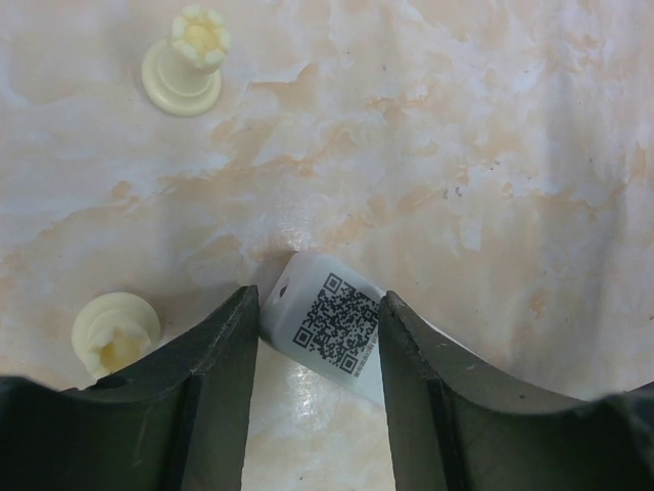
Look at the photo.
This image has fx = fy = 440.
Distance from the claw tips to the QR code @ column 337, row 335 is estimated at 13 mm.
